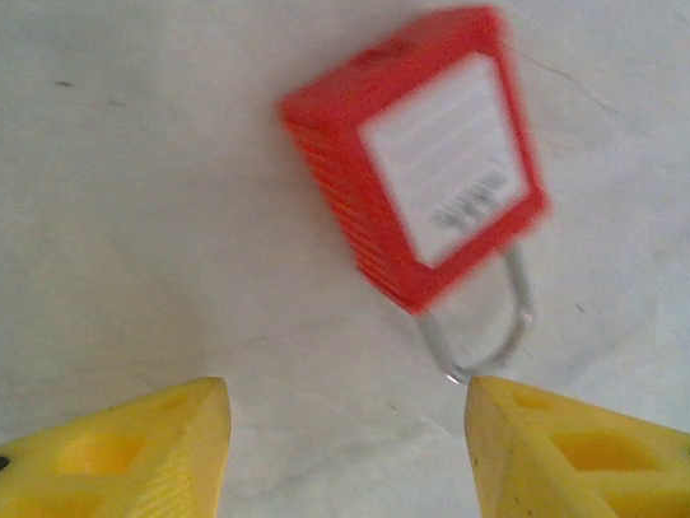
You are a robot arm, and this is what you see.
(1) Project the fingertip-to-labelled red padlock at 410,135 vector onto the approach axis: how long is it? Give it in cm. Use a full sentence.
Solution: The fingertips would come level with the labelled red padlock at 410,135 after a forward move of 1.2 cm.
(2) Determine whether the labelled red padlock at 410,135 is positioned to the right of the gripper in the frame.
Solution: Yes.
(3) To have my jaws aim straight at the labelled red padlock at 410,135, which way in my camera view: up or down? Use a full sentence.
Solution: In the wrist camera image, pointing straight at the labelled red padlock at 410,135 requires the gripper to move up.
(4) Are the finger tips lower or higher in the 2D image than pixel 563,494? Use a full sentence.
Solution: In the 2D image, the finger tips appear higher than pixel 563,494.
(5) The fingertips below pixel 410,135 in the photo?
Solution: Yes.
